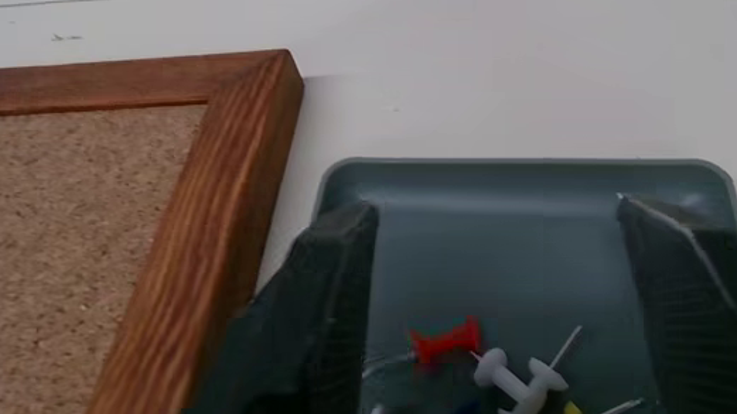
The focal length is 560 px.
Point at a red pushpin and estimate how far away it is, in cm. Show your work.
Position in the image: (463, 336)
Edges: (415, 349), (478, 333)
Apparent size = sqrt((478 - 415)^2 + (349 - 333)^2) = 65 px
Physical size: about 1.3 cm
Distance from the camera = focal length * physical size / apparent size = 560 * 1.3 / 65 = 11.2 cm
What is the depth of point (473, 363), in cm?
11.5
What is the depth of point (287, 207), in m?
0.143
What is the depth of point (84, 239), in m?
0.129
